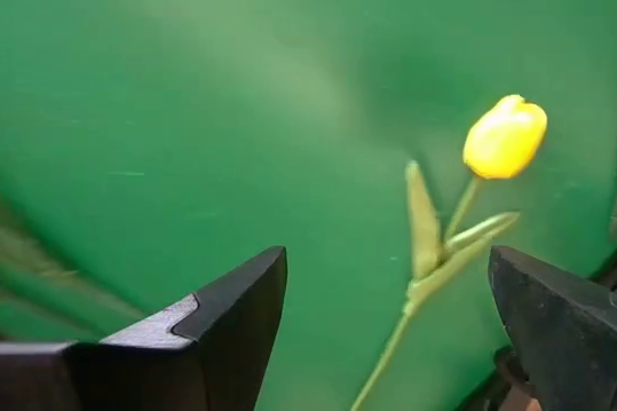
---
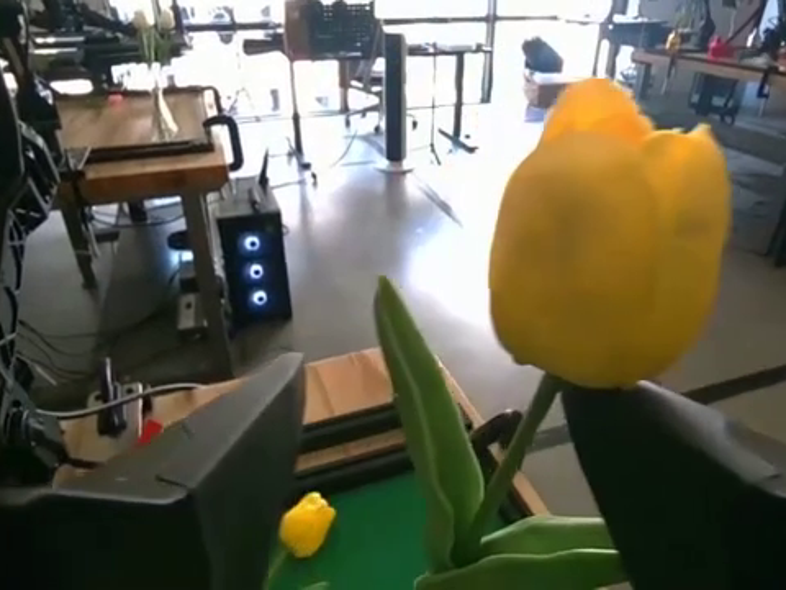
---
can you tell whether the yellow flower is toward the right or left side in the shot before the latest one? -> right
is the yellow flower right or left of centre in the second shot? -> right
